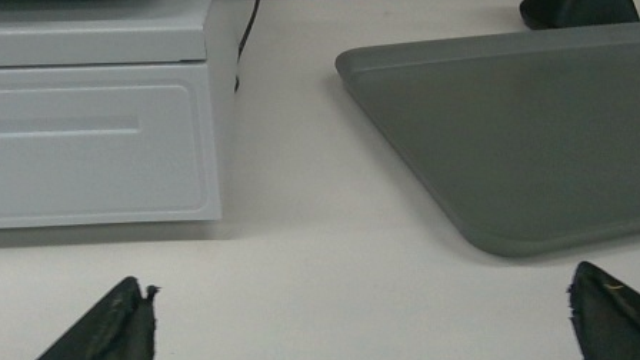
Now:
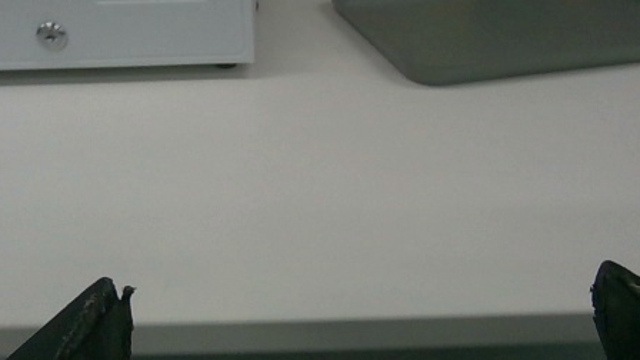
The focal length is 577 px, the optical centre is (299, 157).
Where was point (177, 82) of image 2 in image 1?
[100, 248]
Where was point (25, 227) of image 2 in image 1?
out of view
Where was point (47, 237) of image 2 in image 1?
out of view
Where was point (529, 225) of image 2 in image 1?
out of view
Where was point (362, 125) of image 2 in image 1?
out of view
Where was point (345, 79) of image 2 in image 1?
[367, 239]
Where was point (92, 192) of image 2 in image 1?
out of view
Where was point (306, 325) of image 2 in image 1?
out of view
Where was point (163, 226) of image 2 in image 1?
out of view
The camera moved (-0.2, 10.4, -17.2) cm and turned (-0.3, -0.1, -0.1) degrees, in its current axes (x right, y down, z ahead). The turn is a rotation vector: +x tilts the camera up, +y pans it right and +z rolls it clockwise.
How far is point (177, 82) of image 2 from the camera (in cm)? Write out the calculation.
Same point in image 1: (100, 248)
Lens distortion: small
Without the rotation = (100, 248) rotated by (0.3, 0.1, 0.1) degrees = (101, 245)
Parallax in y = 245 - 82 = 163 px
Pixels from centre = 245 - 157 = 88 px
Depth = (focal length * move down - pixels from centre * move ahead) / parallax = (577 * 10.4 - 88 * (-17.2)) / 163 = (6000.8 - (-1513.6)) / 163 = 7514.4 / 163 = 46.1 cm
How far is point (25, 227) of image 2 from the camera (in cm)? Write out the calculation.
Same point in image 1: out of view, so can't triangulate
Depth: about 29.9 cm
